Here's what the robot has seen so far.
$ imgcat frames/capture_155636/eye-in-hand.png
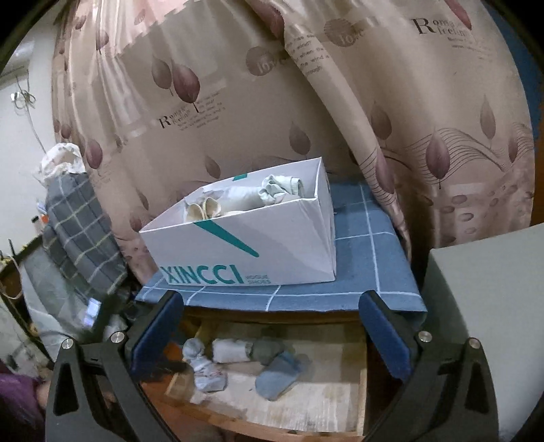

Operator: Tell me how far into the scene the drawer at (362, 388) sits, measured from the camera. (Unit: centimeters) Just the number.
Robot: 23.0
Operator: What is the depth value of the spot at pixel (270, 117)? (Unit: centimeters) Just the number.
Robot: 47.7
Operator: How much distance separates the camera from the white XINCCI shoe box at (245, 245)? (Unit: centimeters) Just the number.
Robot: 24.9
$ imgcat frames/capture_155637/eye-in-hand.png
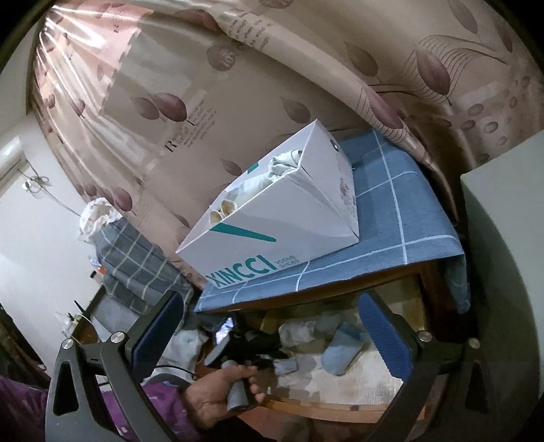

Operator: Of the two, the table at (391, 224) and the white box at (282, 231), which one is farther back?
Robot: white box
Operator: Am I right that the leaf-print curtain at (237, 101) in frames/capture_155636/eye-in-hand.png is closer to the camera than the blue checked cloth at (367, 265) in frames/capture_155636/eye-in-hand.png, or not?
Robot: No.
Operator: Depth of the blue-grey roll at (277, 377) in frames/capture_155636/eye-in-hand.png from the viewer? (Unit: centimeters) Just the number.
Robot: 31.6
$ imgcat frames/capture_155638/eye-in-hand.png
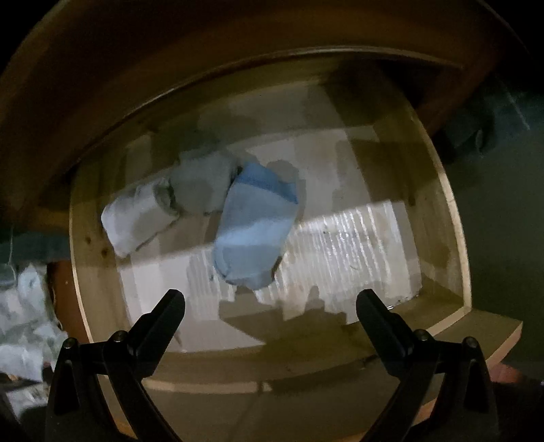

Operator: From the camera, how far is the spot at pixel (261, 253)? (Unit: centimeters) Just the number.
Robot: 15.8
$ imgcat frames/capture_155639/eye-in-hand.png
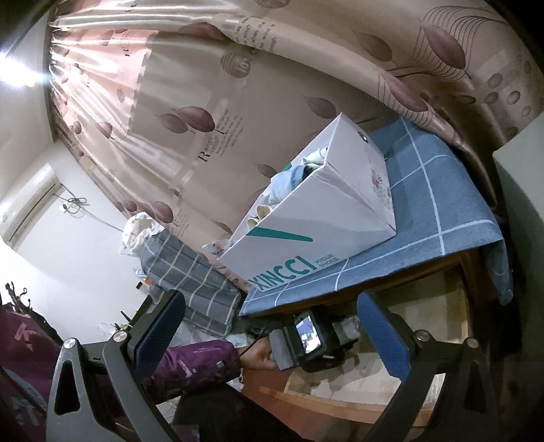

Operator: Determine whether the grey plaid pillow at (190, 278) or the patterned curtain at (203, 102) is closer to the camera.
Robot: patterned curtain
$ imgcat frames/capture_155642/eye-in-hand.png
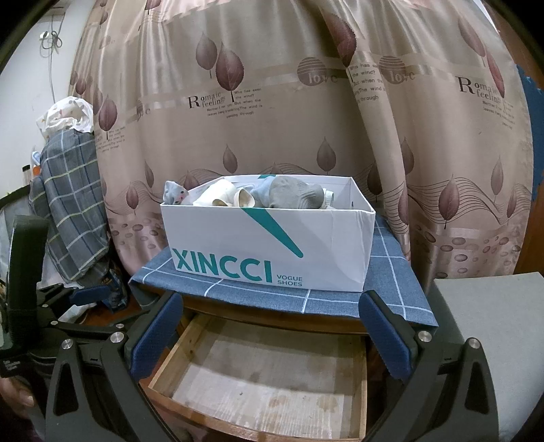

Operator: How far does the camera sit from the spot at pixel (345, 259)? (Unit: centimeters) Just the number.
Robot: 23.9
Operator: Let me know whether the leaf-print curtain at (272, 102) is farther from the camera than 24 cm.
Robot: Yes.
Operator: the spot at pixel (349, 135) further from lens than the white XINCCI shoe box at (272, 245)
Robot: Yes.
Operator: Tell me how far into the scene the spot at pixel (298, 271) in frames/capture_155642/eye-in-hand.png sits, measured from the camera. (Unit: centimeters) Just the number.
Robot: 26.2
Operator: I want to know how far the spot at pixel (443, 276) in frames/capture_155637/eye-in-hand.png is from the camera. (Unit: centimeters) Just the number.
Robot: 21.1
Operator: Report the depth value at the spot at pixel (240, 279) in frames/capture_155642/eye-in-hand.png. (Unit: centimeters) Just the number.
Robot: 29.4
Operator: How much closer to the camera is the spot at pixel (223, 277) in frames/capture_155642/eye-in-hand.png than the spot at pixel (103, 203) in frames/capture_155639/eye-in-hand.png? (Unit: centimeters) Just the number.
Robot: 110.6
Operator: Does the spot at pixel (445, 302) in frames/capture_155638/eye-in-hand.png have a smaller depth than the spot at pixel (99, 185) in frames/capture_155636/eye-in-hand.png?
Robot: Yes.
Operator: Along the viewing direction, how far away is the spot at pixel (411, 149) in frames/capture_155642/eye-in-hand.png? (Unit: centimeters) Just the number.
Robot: 40.2
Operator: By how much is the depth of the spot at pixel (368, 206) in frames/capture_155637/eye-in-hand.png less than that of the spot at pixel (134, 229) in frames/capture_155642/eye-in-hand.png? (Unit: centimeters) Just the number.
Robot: 43.4
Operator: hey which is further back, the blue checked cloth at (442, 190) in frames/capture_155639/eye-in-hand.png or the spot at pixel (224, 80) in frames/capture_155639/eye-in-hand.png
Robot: spot at pixel (224, 80) in frames/capture_155639/eye-in-hand.png
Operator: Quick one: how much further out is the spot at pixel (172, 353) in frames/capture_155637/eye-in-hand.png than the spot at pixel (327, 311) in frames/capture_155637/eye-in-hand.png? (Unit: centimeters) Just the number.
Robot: 52.9
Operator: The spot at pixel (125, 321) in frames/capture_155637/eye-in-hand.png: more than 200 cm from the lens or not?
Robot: No.
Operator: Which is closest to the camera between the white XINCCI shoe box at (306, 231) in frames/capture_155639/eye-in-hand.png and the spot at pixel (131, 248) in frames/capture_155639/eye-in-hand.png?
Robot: white XINCCI shoe box at (306, 231) in frames/capture_155639/eye-in-hand.png
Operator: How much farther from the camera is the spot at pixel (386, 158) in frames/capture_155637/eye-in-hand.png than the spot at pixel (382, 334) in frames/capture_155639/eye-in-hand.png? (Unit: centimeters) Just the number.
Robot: 21.9
